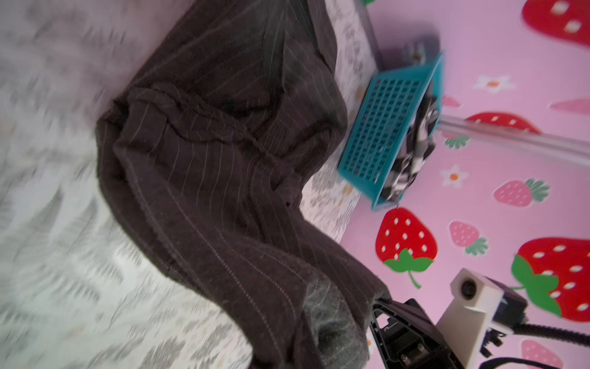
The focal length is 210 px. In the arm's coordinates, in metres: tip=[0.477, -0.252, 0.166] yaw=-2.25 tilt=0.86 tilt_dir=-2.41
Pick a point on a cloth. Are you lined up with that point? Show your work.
Cloth: at (224, 124)
Going straight down, the gripper lands at: (152, 187)
Error right in the image: about 0.071 m
Error up in the image: about 0.035 m
Image right, in the arm's axes = (cos(yaw), sin(yaw)) = (cos(-2.25), sin(-2.25)) = (-0.628, -0.778)
Image up, in the arm's axes = (-sin(yaw), cos(yaw)) = (0.778, -0.628)
Move = error right * image right + error up * image up = 0.071 * (-0.628, -0.778) + 0.035 * (0.778, -0.628) = (-0.017, -0.077) m
Goal = tip + move = (0.477, -0.252) + (-0.017, -0.077) = (0.460, -0.329) m
Length of the move = sqrt((-0.017)^2 + (-0.077)^2) = 0.079 m
Lined up (within 0.02 m)? 0.079 >= 0.02, so no
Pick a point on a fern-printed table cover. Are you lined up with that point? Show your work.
Fern-printed table cover: at (93, 309)
Going straight down, the gripper lands at: (152, 187)
Error right in the image: about -0.074 m
Error up in the image: about -0.082 m
Image right, in the arm's axes = (cos(yaw), sin(yaw)) = (cos(-2.25), sin(-2.25)) = (-0.628, -0.778)
Image up, in the arm's axes = (-sin(yaw), cos(yaw)) = (0.778, -0.628)
Move = error right * image right + error up * image up = -0.074 * (-0.628, -0.778) + (-0.082) * (0.778, -0.628) = (-0.017, 0.109) m
Goal = tip + move = (0.477, -0.252) + (-0.017, 0.109) = (0.460, -0.143) m
Length of the move = sqrt((-0.017)^2 + 0.109^2) = 0.110 m
Lined up (within 0.02 m)? 0.110 >= 0.02, so no
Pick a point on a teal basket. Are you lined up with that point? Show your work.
Teal basket: at (396, 90)
Going straight down, the gripper lands at: (152, 187)
Error right in the image: about 0.378 m
Error up in the image: about 0.035 m
Image right, in the arm's axes = (cos(yaw), sin(yaw)) = (cos(-2.25), sin(-2.25)) = (-0.628, -0.778)
Image up, in the arm's axes = (-sin(yaw), cos(yaw)) = (0.778, -0.628)
Move = error right * image right + error up * image up = 0.378 * (-0.628, -0.778) + 0.035 * (0.778, -0.628) = (-0.210, -0.316) m
Goal = tip + move = (0.477, -0.252) + (-0.210, -0.316) = (0.267, -0.568) m
Length of the move = sqrt((-0.210)^2 + (-0.316)^2) = 0.379 m
Lined up (within 0.02 m)? 0.379 >= 0.02, so no
